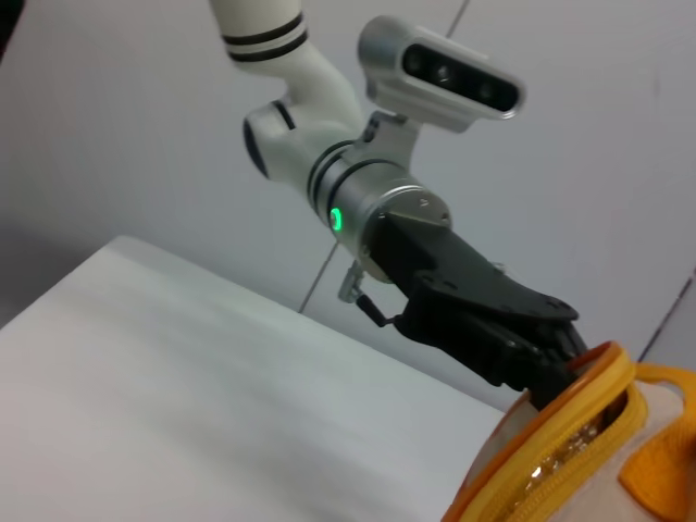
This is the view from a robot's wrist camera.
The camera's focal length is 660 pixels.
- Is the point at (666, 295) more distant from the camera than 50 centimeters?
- yes
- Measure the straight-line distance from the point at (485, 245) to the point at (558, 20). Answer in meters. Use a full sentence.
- The distance from the point at (485, 245) to the point at (558, 20) is 0.287 meters.
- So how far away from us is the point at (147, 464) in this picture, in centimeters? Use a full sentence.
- The point at (147, 464) appears at a camera distance of 46.0 centimeters.
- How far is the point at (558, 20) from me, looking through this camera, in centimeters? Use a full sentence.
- From where the picture was taken, the point at (558, 20) is about 79.7 centimeters away.
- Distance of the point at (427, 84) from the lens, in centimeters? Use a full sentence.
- The z-distance from the camera to the point at (427, 84) is 35.8 centimeters.
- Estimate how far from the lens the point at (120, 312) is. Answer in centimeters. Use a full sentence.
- From where the picture was taken, the point at (120, 312) is about 65.0 centimeters away.
